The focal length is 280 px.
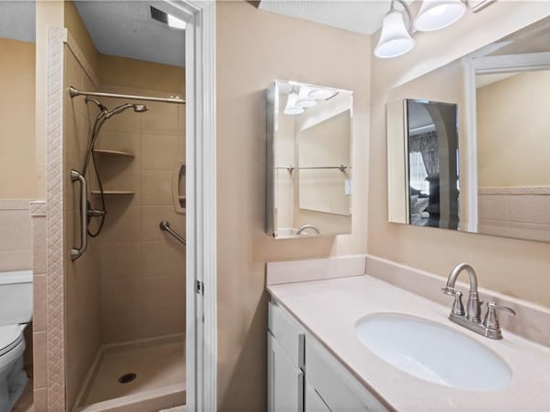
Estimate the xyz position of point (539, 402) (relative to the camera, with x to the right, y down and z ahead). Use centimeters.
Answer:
(55, 41, 56)

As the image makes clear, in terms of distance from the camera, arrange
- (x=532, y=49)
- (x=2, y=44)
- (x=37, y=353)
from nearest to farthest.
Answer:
(x=532, y=49)
(x=37, y=353)
(x=2, y=44)

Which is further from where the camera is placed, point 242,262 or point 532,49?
point 242,262

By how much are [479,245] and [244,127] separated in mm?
1048

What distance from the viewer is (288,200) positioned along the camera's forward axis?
1259 mm

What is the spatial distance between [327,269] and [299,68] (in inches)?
39.7

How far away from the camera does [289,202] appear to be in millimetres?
1262

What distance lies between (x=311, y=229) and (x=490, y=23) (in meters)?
1.00

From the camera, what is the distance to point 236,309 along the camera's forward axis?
128cm

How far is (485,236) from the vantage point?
0.95 metres

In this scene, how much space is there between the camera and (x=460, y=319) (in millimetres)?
897

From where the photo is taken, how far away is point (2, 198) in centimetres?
182

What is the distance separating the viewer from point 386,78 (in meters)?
1.37

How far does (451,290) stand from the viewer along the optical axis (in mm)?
864

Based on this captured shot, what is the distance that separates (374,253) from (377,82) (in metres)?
0.90

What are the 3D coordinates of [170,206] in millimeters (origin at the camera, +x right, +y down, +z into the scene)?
(-880, 4, 2344)

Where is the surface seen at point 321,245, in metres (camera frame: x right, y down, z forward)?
(0.24, 0.20, 1.41)

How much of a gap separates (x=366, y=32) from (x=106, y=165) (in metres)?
2.02

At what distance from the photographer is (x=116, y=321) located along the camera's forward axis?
224cm

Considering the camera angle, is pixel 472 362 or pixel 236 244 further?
pixel 236 244

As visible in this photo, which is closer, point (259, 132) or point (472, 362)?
point (472, 362)

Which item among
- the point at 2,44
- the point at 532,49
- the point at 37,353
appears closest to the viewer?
the point at 532,49

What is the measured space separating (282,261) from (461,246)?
0.74 meters
